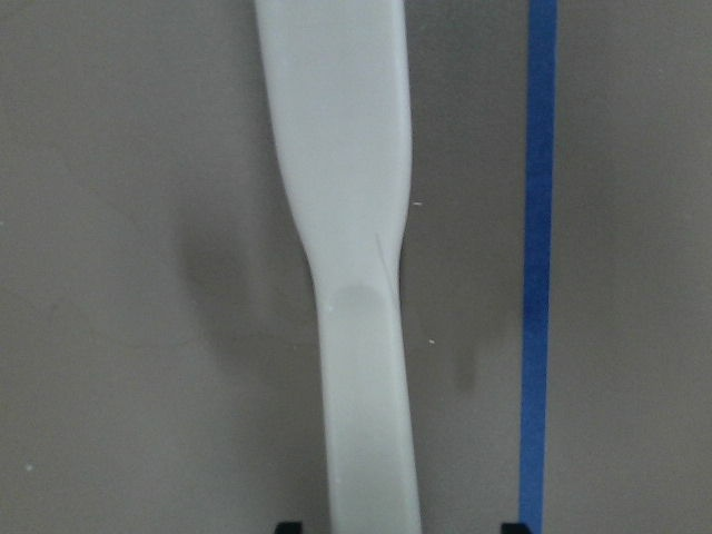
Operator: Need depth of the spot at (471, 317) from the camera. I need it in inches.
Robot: It's roughly 7.9 inches from the lens.
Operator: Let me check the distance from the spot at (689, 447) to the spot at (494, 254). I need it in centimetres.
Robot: Close to 11.5 centimetres.
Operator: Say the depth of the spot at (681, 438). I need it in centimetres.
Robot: 20.9 centimetres.
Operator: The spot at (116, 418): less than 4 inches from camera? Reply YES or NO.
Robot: NO
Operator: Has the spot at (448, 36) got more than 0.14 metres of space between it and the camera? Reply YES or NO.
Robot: YES
